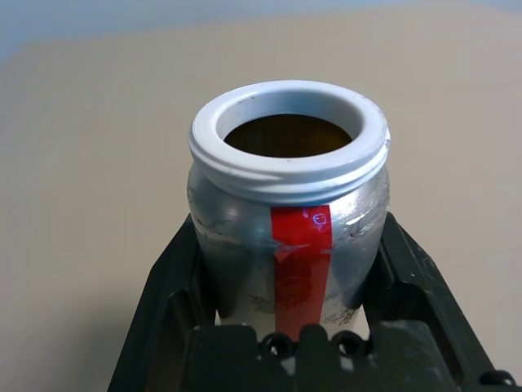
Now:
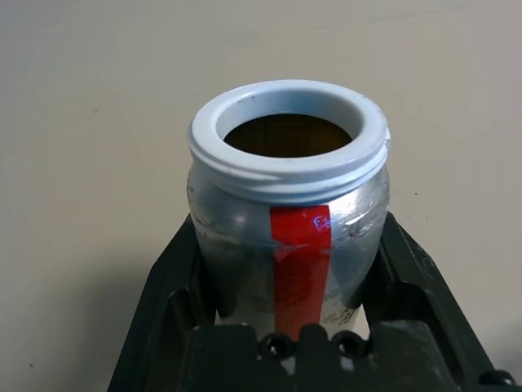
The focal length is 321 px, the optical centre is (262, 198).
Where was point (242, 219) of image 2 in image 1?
moved
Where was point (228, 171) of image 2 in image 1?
moved
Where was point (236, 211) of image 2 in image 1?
moved
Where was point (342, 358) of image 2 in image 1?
on the gripper
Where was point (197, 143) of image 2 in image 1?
on the gripper
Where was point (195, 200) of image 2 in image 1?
on the gripper
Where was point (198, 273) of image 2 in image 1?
on the gripper
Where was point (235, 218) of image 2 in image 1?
moved
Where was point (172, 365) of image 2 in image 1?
on the gripper
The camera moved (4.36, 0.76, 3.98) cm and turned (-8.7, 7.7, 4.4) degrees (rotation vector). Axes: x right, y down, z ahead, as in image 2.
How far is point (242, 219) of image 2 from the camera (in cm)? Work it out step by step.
Match in image 1: it moved, so can't triangulate
Depth ~ 7.1 cm
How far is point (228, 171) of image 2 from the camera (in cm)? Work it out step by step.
Match in image 1: it moved, so can't triangulate
Depth ~ 6.8 cm
